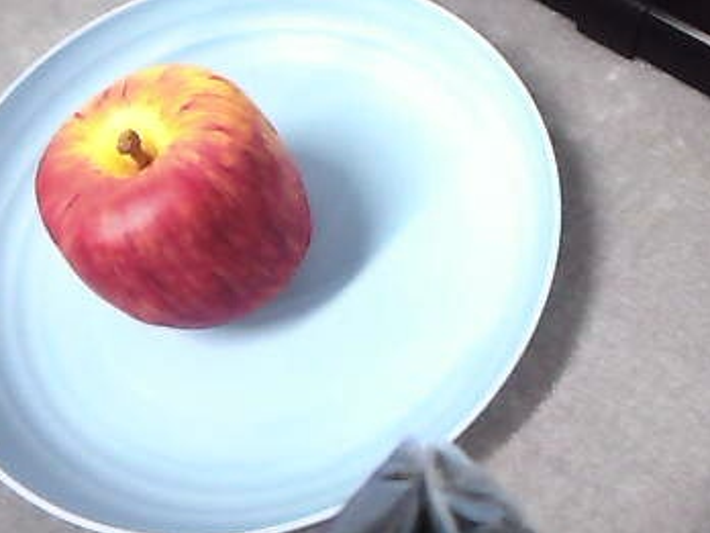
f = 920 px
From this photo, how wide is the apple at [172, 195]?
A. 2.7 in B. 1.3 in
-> A
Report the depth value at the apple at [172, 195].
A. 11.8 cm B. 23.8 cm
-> B
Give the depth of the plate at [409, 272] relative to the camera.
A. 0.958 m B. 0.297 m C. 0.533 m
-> B
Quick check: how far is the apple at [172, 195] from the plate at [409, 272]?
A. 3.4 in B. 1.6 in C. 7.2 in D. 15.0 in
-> A
